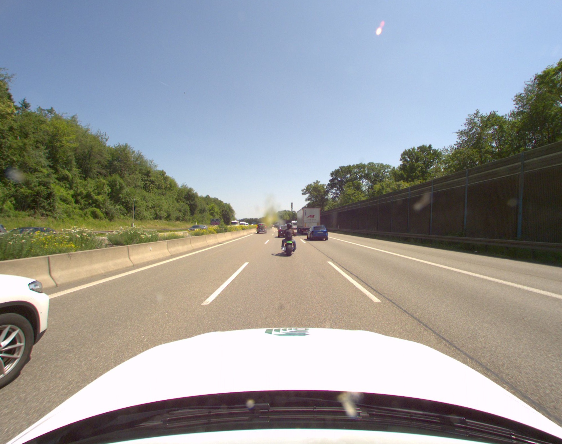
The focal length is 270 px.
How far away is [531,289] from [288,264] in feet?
23.1

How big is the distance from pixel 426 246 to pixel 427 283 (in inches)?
492

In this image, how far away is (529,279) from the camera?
705 centimetres

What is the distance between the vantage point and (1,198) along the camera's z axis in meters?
31.4

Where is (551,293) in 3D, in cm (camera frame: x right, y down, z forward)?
(570, 149, 565)

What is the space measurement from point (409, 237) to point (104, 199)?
52.3 metres

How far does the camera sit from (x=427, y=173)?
71.3 metres

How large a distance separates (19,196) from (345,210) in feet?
161

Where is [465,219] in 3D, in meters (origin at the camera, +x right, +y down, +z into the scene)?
(11.87, -0.16, 17.41)

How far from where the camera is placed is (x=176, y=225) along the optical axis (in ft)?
251

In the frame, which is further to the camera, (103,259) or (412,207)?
(412,207)

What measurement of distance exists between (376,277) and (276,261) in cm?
459

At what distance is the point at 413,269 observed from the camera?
8987mm

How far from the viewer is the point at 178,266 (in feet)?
34.9

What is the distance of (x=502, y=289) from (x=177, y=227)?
75.7 meters

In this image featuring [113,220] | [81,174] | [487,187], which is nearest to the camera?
[487,187]

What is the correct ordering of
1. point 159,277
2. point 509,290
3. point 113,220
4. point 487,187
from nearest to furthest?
point 509,290 < point 159,277 < point 487,187 < point 113,220

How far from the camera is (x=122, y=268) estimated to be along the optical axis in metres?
9.86

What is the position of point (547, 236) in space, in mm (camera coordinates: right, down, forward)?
(11752, 657, 11880)

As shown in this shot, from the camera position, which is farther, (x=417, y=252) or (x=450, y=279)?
(x=417, y=252)

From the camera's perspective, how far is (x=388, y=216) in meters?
30.2

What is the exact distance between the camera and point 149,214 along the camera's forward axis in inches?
2475

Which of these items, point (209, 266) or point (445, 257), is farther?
point (445, 257)
